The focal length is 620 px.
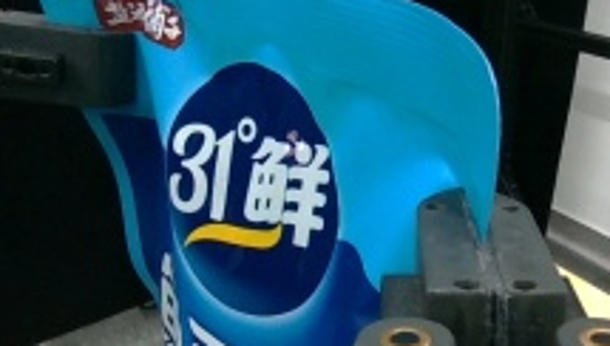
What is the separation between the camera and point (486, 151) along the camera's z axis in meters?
0.107

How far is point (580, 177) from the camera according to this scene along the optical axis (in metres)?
1.715

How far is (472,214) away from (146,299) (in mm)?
1537

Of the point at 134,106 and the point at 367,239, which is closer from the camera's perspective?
the point at 367,239

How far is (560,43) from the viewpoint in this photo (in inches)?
52.39

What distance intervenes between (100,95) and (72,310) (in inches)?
54.83

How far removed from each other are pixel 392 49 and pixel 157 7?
9.7 cm

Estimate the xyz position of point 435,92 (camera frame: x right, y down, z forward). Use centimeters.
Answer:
(2.4, -1.5, 11.2)

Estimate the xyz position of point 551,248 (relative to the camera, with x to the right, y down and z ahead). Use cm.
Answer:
(75.5, 22.9, 177.9)

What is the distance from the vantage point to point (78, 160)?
1.356 meters

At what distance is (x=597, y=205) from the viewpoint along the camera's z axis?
168.2cm

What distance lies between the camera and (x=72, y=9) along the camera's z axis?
0.677ft

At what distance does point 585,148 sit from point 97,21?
1.707 m

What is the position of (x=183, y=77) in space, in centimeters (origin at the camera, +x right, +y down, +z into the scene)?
(-3.4, -2.8, 19.1)

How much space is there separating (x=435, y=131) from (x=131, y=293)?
1.509 metres

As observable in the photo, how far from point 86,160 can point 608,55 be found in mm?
1110

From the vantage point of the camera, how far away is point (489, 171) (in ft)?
0.352

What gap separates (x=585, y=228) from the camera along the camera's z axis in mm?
1736

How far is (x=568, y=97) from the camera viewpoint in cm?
141.2
